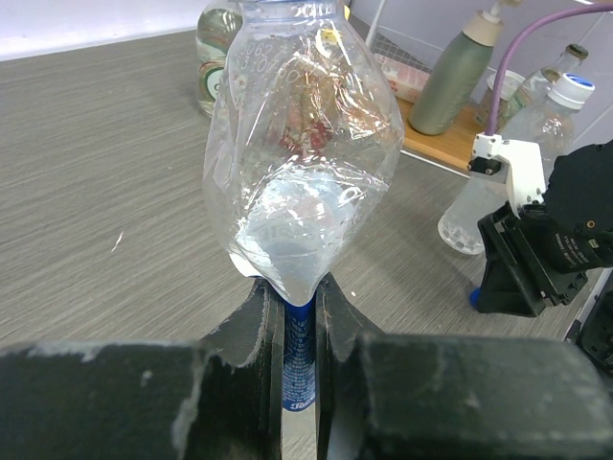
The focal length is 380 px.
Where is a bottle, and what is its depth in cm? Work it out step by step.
Position in the image: (458, 69)
Edges: (444, 51), (482, 73)
Size in the image = sqrt((482 - 444)^2 + (73 - 51)^2) = 44 px
Actual size ≈ 6.0 cm
Depth = focal length * actual size / size in the image = 380 * 6.0 / 44 = 51.8 cm
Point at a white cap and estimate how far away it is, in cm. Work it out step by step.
Position in the image: (571, 90)
Edges: (557, 81), (586, 100)
Size in the image = sqrt((586 - 557)^2 + (100 - 81)^2) = 35 px
Actual size ≈ 3.1 cm
Depth = focal length * actual size / size in the image = 380 * 3.1 / 35 = 33.7 cm
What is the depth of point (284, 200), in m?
0.10
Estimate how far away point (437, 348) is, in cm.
3.4
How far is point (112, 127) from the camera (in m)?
0.45
